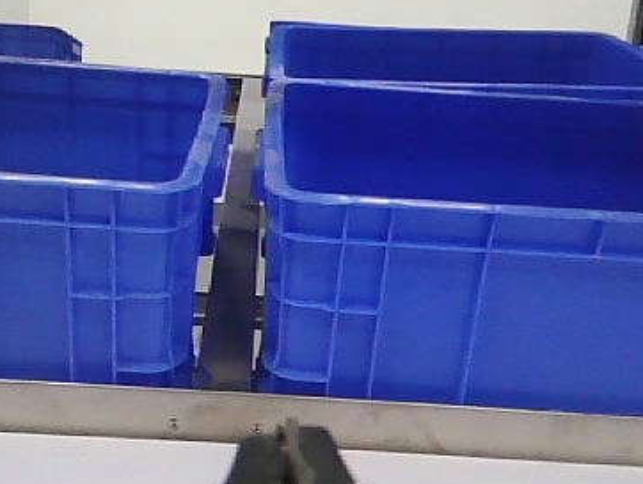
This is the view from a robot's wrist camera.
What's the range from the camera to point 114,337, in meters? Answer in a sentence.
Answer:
Point 114,337 lies at roughly 0.571 meters from the camera.
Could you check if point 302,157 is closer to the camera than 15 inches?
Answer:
No
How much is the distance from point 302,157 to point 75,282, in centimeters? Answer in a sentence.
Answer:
The distance of point 302,157 from point 75,282 is about 32.6 centimeters.
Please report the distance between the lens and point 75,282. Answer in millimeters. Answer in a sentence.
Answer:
Relative to the camera, point 75,282 sits at a depth of 555 millimeters.
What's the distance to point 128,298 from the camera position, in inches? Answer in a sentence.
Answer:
From the lens, point 128,298 is about 22.0 inches away.
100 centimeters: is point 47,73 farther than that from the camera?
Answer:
No
